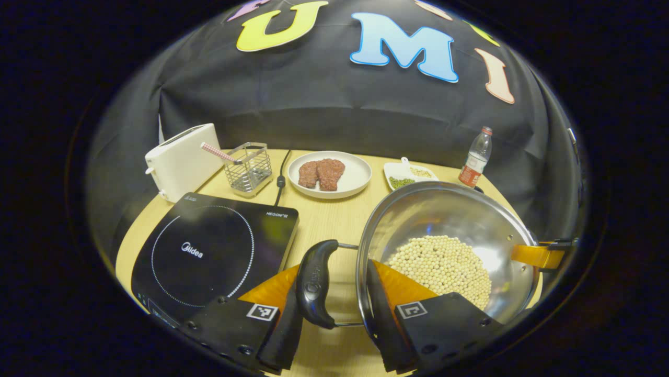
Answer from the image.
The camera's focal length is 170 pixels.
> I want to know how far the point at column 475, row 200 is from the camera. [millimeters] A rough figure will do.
approx. 200 millimeters
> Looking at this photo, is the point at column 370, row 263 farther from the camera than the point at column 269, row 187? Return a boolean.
false
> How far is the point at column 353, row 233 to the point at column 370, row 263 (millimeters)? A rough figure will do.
approx. 180 millimeters
